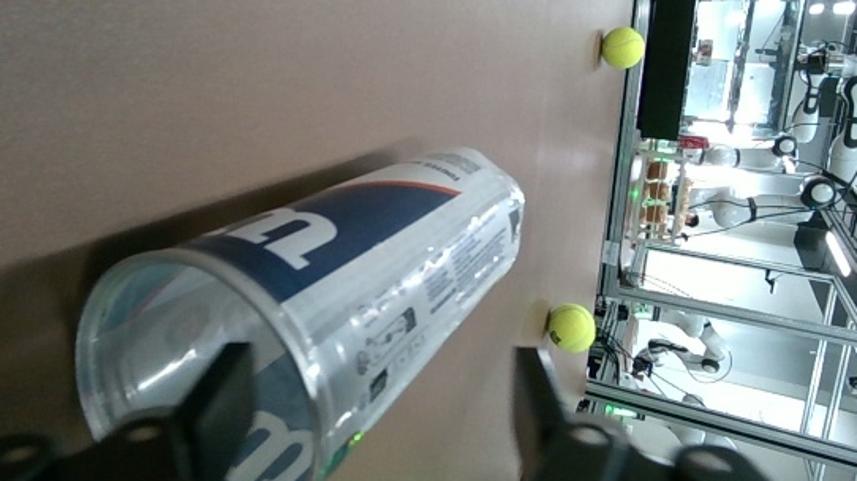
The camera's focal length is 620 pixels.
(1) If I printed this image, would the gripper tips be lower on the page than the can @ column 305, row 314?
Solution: yes
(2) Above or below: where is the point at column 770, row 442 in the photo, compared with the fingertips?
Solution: below
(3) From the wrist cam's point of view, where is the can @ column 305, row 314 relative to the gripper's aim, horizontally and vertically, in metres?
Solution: 0.018 metres to the left; 0.026 metres up
